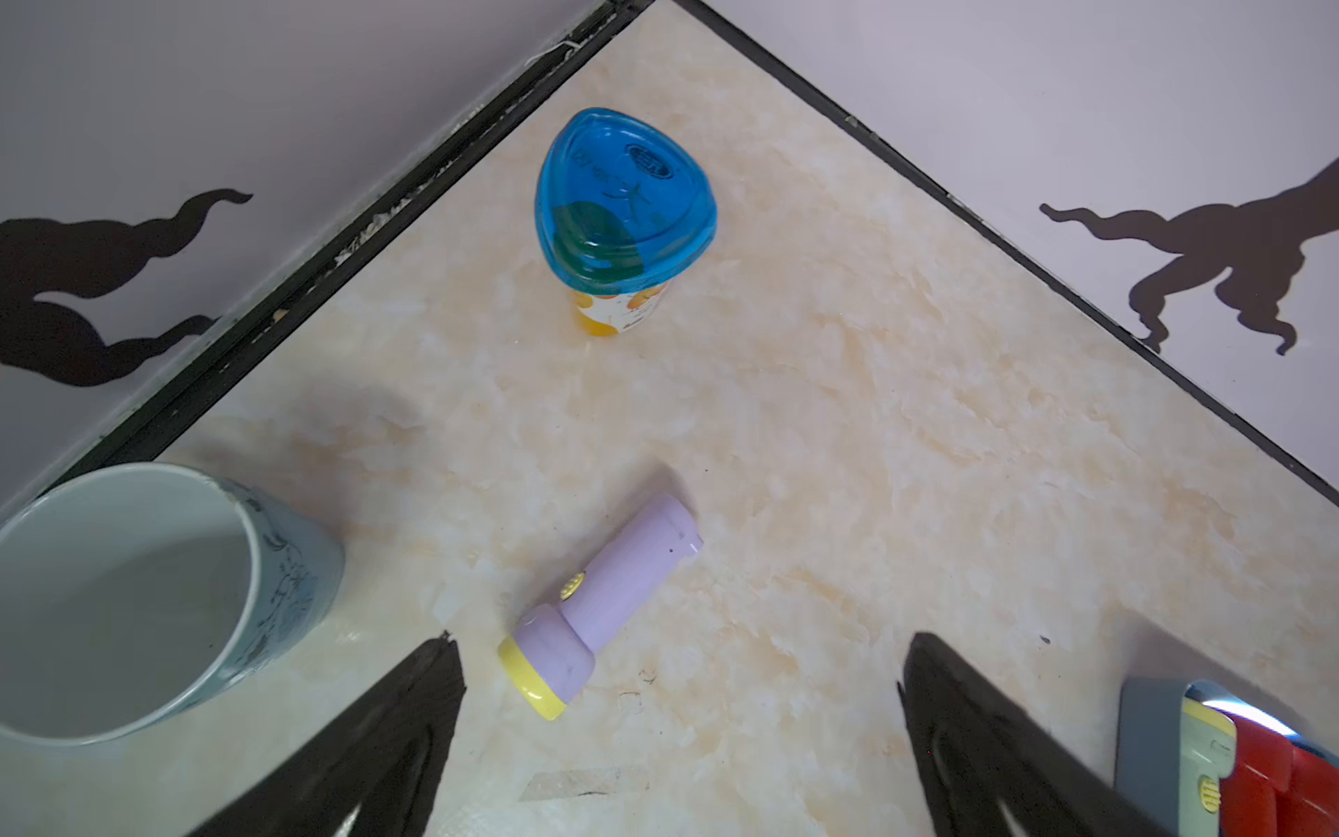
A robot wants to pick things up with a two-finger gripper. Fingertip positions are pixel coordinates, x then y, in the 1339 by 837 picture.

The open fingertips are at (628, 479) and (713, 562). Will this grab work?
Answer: No

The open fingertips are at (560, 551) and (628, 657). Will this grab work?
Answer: Yes

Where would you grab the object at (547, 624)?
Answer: [[573, 550], [641, 628]]

